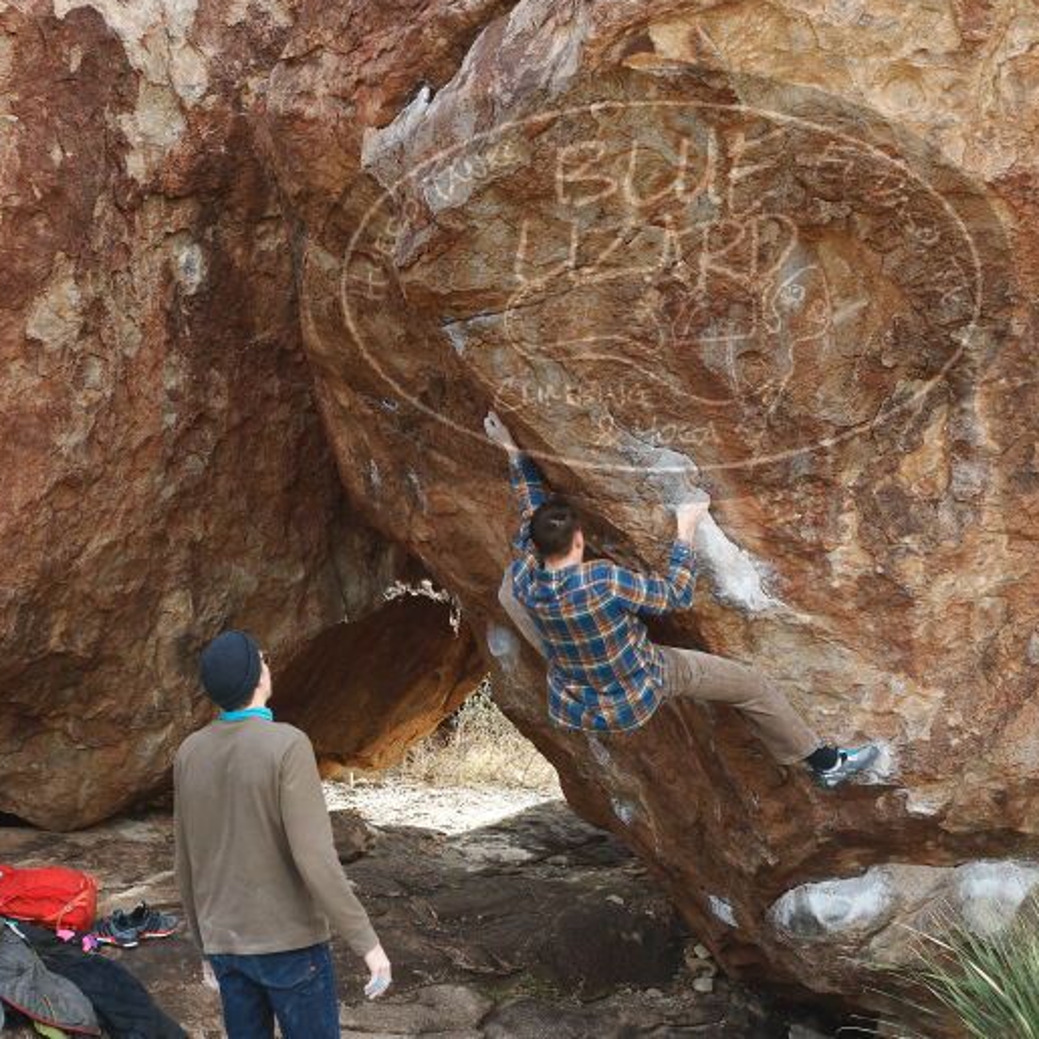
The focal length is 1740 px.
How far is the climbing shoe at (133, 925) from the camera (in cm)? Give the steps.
Edge pixels: (87, 936), (175, 915)
Physical span across the view ~ 32.3 cm
Span in pixels = sqrt((175 - 87)**2 + (936 - 915)**2) = 90 px
Distance from the camera = focal length * physical span / span in pixels = 1740 * 32.3 / 90 = 624.5 cm
